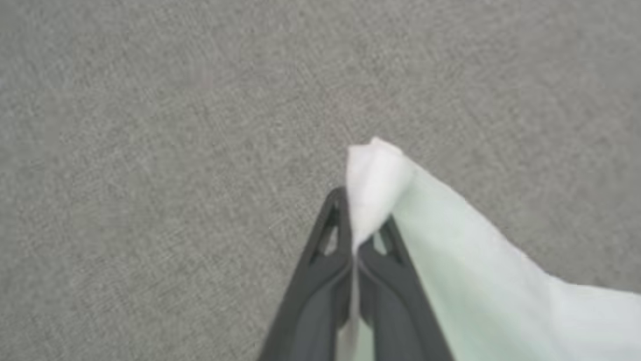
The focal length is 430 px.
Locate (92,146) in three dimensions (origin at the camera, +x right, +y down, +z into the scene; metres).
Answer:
(-0.080, -0.012, 0.154)

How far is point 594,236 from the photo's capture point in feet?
0.457

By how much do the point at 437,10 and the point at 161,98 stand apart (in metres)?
0.107

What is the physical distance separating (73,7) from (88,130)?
0.051 m

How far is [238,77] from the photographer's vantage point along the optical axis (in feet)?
0.507

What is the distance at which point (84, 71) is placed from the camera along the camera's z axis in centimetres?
16.0

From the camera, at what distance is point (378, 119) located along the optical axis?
0.149 metres

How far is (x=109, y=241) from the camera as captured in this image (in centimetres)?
14.8

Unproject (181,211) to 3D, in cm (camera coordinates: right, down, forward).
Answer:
(-4.7, 1.0, 14.7)

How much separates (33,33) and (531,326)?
205 mm

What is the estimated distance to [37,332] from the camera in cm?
14.6

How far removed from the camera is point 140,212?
148 millimetres

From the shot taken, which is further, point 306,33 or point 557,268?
point 306,33

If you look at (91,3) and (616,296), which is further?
(91,3)

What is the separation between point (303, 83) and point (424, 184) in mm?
56

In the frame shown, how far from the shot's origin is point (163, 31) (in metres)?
0.160

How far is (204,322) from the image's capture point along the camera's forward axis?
14.0 cm

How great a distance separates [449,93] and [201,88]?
0.089 meters

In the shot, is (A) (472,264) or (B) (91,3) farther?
(B) (91,3)

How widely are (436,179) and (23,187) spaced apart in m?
0.144

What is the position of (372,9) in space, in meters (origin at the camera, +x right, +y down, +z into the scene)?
(0.020, -0.065, 0.159)
